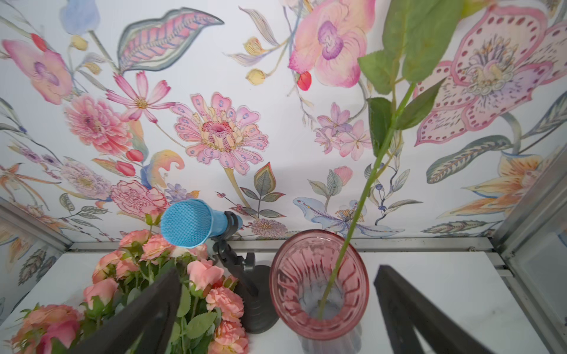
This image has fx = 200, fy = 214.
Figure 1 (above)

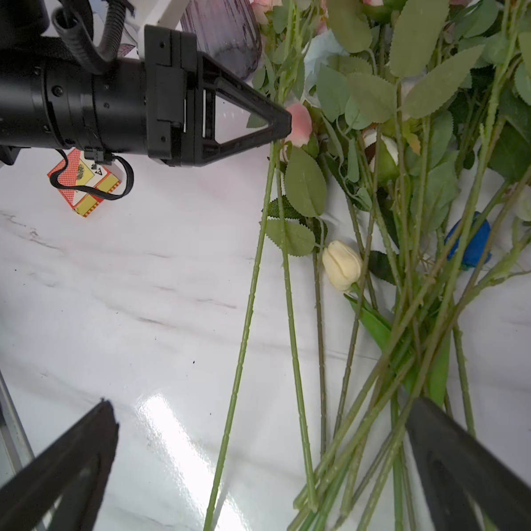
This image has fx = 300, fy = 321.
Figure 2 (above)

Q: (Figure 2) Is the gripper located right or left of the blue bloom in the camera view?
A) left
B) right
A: A
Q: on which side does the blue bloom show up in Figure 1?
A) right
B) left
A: B
